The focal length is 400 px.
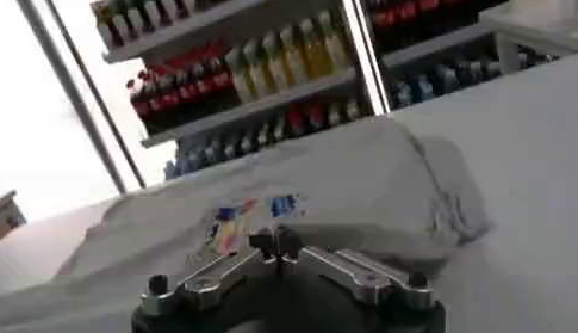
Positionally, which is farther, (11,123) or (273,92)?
(11,123)

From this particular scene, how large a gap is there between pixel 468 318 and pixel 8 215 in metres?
1.505

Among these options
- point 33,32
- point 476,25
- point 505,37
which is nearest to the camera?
point 505,37

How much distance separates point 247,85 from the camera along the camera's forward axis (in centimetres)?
145.2

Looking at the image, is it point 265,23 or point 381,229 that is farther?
point 265,23

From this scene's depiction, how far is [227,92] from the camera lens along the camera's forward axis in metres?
1.495

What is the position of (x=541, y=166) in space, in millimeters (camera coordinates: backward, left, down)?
(-411, -254, 0)

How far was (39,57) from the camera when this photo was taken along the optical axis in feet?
7.082

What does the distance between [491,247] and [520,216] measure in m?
0.048

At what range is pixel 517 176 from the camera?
409 millimetres

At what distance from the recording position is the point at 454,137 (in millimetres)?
527

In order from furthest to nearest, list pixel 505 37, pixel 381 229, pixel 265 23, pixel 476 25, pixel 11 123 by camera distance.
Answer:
pixel 11 123 → pixel 265 23 → pixel 476 25 → pixel 505 37 → pixel 381 229

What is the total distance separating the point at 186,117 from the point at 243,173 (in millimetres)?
964

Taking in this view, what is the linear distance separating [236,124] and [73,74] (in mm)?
1137

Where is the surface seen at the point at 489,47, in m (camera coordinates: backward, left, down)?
(-1.450, -0.719, -0.430)

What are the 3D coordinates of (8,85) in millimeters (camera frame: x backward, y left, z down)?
(-2265, 1698, -490)

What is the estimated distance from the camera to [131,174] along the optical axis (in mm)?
2384

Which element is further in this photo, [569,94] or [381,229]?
[569,94]

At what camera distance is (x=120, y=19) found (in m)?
1.430

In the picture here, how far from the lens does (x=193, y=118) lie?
5.045ft

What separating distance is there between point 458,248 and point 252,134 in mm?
1332

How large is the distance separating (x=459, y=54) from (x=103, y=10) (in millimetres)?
1339

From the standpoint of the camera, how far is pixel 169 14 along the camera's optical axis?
4.608 ft
